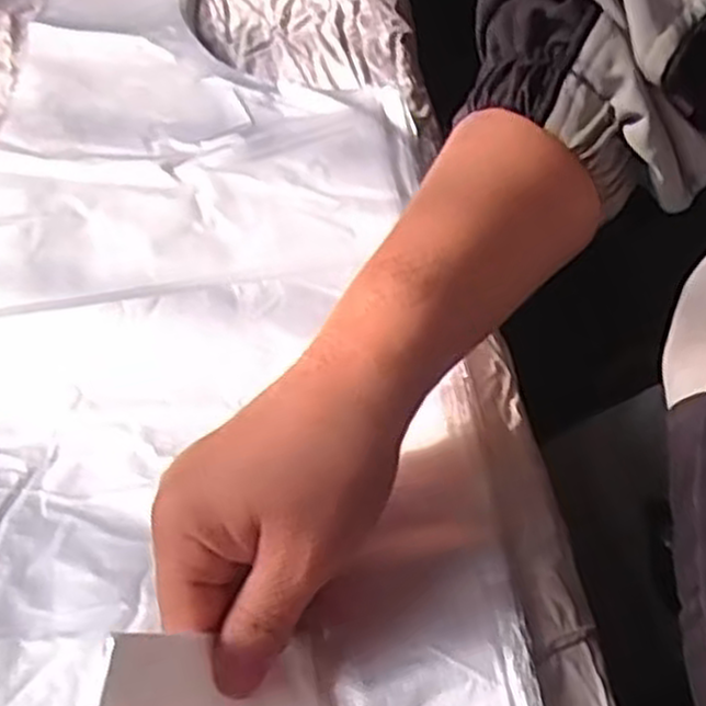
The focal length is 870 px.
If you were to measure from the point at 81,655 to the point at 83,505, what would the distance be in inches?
2.28

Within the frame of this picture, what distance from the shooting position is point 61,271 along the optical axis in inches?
16.19

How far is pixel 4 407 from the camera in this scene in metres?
0.369

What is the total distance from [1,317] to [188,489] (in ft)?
0.537

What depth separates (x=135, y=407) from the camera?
361mm

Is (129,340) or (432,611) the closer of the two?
(432,611)

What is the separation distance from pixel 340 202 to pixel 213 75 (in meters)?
0.117

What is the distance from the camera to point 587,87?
316mm

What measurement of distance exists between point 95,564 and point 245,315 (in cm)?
11.8

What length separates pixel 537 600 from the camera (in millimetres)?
304

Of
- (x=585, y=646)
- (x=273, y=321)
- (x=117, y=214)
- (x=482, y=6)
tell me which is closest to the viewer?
(x=585, y=646)

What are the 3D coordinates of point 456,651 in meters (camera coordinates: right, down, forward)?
(0.036, 0.102, 0.288)

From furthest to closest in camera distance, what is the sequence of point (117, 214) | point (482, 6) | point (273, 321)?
point (117, 214)
point (273, 321)
point (482, 6)

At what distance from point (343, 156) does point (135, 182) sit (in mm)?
101

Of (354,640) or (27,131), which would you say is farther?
(27,131)

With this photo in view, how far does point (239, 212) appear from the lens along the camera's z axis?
0.419 m

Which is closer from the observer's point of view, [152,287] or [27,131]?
[152,287]

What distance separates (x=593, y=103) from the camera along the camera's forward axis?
316mm

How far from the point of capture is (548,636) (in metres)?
0.298

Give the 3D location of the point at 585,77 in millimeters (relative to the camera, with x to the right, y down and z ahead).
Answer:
(87, -101, 315)

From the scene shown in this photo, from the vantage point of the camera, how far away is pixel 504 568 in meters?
0.305

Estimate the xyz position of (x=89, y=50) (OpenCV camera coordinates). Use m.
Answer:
(-0.137, -0.160, 0.493)

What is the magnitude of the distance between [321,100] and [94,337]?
0.545ft
